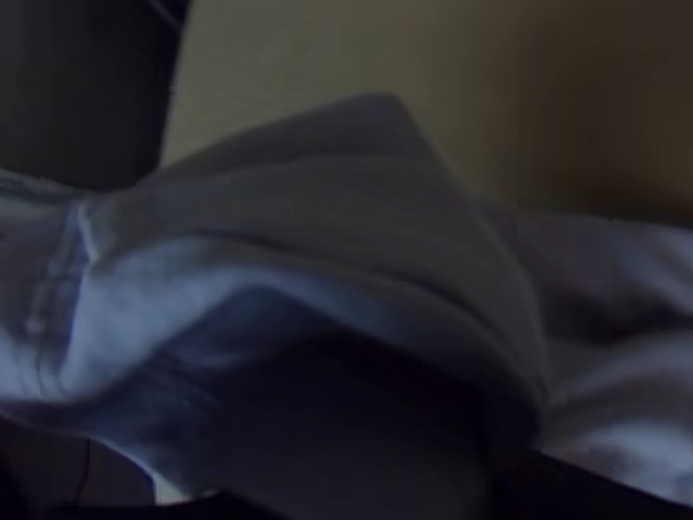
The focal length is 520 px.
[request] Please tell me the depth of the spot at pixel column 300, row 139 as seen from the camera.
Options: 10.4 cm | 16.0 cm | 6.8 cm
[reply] 10.4 cm
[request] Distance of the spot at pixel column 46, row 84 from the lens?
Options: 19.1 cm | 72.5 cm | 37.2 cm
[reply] 37.2 cm
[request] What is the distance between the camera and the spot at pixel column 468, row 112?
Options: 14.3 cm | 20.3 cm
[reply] 20.3 cm
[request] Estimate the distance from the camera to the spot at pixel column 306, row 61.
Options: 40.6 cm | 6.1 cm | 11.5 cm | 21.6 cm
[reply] 21.6 cm
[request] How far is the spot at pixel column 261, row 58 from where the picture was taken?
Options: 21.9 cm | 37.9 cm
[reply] 21.9 cm
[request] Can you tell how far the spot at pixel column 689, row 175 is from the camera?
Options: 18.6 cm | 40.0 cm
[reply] 18.6 cm
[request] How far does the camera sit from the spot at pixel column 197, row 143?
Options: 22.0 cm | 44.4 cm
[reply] 22.0 cm
